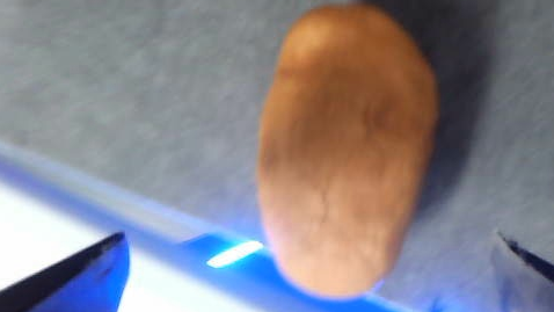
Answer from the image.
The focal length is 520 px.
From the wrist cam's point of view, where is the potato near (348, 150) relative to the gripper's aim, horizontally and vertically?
0.009 m right, 0.016 m up
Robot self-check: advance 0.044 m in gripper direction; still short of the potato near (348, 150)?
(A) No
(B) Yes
(A) No
